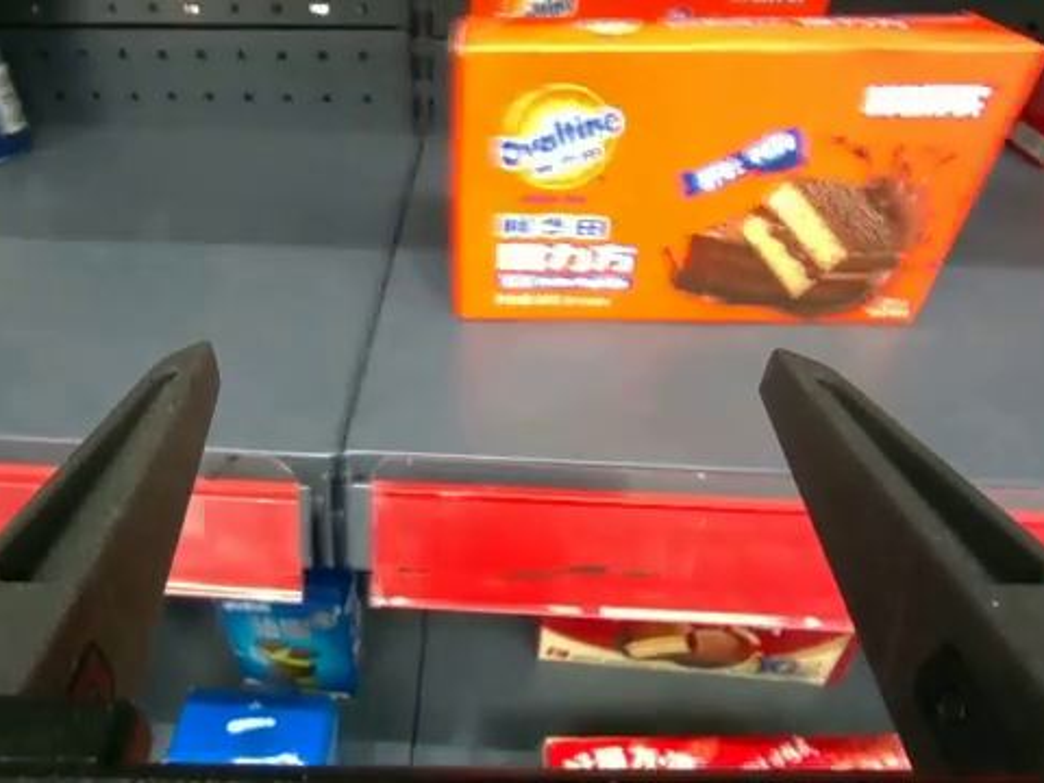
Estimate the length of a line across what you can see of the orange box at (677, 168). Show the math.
Real size ~ 17.7 cm
Edges: (451, 168), (988, 168)
Apparent size = 988 - 451 = 537 px
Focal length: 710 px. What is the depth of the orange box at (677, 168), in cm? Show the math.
Depth = focal length * real size / apparent size = 710 * 17.7 / 537 = 23.4 cm
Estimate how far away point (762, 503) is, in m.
0.210
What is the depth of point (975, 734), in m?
0.074
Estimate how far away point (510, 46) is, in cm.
21.7
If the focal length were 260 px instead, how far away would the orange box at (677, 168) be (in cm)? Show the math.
Depth = focal length * real size / apparent size = 260 * 17.7 / 537 = 8.6 cm
